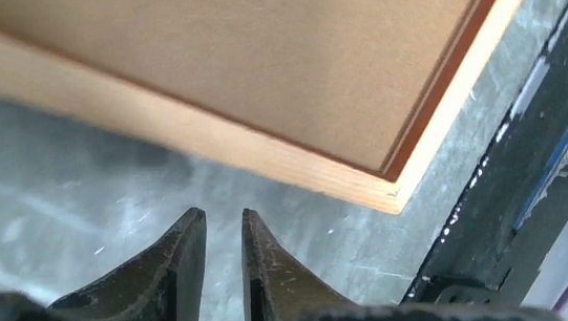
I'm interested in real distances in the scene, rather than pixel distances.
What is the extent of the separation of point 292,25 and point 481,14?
0.09 m

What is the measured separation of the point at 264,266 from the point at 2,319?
0.210ft

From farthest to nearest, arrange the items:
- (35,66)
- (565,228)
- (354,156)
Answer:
(565,228) > (354,156) > (35,66)

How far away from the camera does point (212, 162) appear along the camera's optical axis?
6.74 inches

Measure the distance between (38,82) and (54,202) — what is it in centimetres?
4.9

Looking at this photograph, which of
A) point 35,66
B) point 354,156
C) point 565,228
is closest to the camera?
point 35,66

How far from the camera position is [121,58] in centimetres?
13.0

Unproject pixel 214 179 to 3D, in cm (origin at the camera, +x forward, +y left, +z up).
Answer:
(17.5, 2.7, -0.8)

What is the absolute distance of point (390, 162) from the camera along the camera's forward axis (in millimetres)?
206

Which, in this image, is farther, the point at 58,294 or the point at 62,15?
the point at 58,294

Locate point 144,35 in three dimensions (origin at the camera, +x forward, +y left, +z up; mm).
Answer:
(133, 42, 38)

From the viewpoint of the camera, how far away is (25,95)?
113mm

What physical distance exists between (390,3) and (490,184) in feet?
0.47

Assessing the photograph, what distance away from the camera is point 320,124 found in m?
0.18

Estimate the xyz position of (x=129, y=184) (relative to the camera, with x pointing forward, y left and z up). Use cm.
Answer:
(15.7, 5.5, -0.8)

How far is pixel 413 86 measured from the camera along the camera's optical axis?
19.6cm

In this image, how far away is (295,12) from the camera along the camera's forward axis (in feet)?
0.51

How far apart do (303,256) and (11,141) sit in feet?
0.45

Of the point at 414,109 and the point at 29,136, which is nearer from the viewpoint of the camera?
the point at 29,136

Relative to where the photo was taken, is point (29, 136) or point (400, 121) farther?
point (400, 121)

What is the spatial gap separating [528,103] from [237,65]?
0.18 metres

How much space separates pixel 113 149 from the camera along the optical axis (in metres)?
0.15

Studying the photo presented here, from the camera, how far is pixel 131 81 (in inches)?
5.27
